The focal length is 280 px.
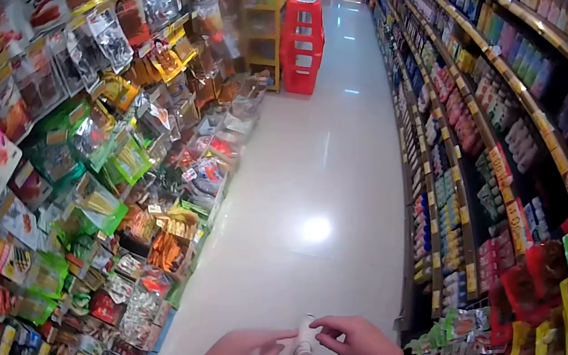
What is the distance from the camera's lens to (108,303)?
1.23 metres

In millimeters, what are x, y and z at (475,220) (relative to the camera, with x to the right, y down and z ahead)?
(897, 220, 1063)

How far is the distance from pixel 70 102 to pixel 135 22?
1.572 feet

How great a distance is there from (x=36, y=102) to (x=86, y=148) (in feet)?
0.96

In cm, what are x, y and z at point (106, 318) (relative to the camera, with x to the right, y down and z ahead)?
(-95.4, 82.3, 117.1)

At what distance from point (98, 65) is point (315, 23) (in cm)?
208.6

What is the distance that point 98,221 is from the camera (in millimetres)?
1057

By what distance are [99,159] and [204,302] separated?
4.786ft

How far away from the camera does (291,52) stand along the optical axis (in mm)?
2639

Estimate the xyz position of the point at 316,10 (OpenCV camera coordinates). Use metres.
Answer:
(0.342, -1.568, 2.287)

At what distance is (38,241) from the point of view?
2.475ft

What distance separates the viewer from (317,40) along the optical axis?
2.44 m

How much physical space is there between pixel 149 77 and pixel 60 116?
23.57 inches

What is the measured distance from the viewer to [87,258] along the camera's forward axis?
1003mm

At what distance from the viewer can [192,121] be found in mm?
1967

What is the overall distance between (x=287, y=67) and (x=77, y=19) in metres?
2.26

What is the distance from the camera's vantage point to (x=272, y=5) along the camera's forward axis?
224.2 cm

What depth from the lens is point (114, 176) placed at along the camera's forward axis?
4.052 ft
